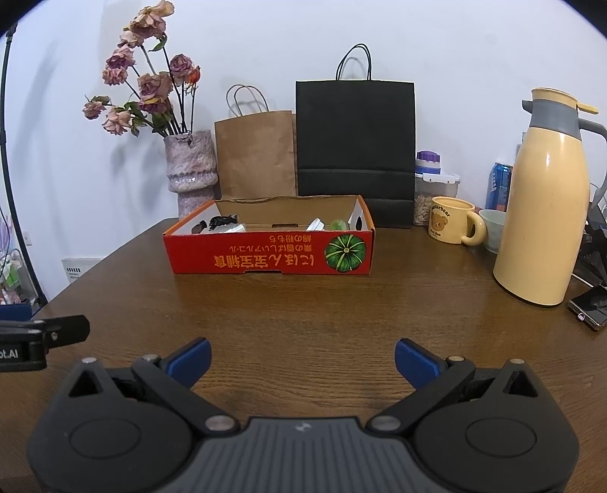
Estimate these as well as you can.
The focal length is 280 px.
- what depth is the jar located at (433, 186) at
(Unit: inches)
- Close to 21.7 inches.
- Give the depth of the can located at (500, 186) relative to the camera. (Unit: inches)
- Maybe 22.2 inches.
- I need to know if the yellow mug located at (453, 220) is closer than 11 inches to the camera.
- no
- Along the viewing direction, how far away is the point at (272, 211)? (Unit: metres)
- Looks like 0.610 metres.
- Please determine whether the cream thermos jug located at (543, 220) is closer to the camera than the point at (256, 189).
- yes
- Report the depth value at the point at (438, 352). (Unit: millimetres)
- Around 264 millimetres.
